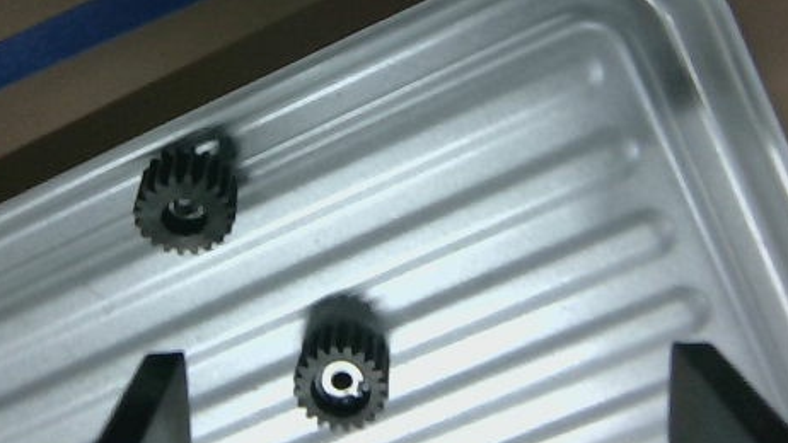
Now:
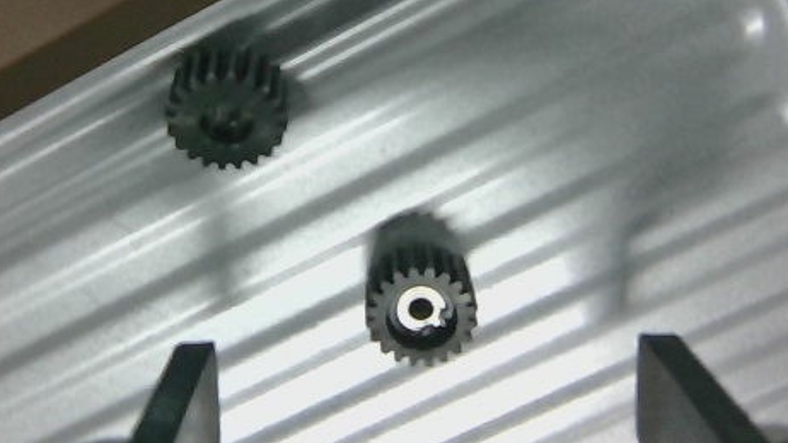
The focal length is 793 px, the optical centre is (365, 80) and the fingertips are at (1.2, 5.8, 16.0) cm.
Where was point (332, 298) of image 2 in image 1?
[271, 365]
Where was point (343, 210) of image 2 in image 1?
[282, 290]
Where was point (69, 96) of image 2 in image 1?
[57, 185]
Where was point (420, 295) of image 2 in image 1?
[341, 369]
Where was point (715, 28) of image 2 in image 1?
[598, 152]
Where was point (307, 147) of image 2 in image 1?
[253, 235]
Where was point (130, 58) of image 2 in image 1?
[110, 157]
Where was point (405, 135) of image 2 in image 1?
[336, 229]
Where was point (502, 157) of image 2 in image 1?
[418, 252]
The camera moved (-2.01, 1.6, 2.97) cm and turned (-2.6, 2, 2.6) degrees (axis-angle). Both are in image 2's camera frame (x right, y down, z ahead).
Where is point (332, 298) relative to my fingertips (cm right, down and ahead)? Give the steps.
In image 1: (271, 365)
Lens distortion: small
Corrected for the turn = (271, 365) rotated by (2.6, -2, -2.6) degrees = (257, 331)
Parallax in x = 257 - 332 = -75 px
Pixels from centre = 257 - 365 = -108 px
Depth = (focal length · move right - pixels from centre · move ahead) / parallax = (793 · (-2.01) - (-108) · 2.97) / (-75) = (-1593.93 - (-320.76)) / (-75) = -1273.17 / (-75) = 17.0 cm
Right of the camera = (x - centre x) · depth / focal length = (332 - 365) · 17.0 / 793 = -0.7 cm
Down from the camera = (y - centre y) · depth / focal length = (298 - 80) · 17.0 / 793 = 4.7 cm
From the fingertips = (right, down, depth) - fingertips = (-0.7, 4.7, 17.0) - (1.2, 5.8, 16.0) = (-1.9, -1.1, 1.0) cm
Is that point where the fingertips would close? maybe
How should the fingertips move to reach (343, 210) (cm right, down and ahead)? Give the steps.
In image 1: (282, 290)
Lens distortion: small
Corrected for the turn = (282, 290) rotated by (2.6, -2, -2.6) degrees = (264, 257)
Parallax in x = 264 - 343 = -79 px
Pixels from centre = 264 - 365 = -101 px
Depth = (focal length · move right - pixels from centre · move ahead) / parallax = (793 · (-2.01) - (-101) · 2.97) / (-79) = (-1593.93 - (-299.97)) / (-79) = -1293.96 / (-79) = 16.4 cm
Right of the camera = (x - centre x) · depth / focal length = (343 - 365) · 16.4 / 793 = -0.5 cm
Down from the camera = (y - centre y) · depth / focal length = (210 - 80) · 16.4 / 793 = 2.7 cm
From the fingertips = (right, down, depth) - fingertips = (-0.5, 2.7, 16.4) - (1.2, 5.8, 16.0) = (-1.7, -3.1, 0.4) cm
Is that point where the fingertips would close? no
